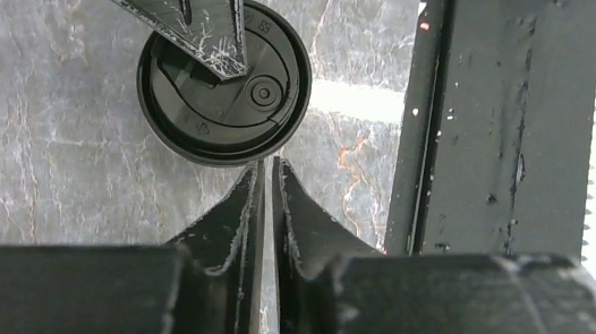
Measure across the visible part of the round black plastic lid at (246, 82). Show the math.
Physical size: about 8.3 cm
Edges: (148, 117), (308, 60)
Apparent size = sqrt((308 - 148)^2 + (117 - 60)^2) = 170 px
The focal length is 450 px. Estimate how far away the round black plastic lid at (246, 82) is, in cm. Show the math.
Distance from the camera = focal length * physical size / apparent size = 450 * 8.3 / 170 = 22.0 cm
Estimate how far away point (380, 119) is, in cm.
32.4
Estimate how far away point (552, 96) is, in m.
0.326
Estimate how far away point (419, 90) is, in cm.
33.3
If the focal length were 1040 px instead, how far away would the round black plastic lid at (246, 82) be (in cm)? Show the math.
Distance from the camera = focal length * physical size / apparent size = 1040 * 8.3 / 170 = 50.8 cm
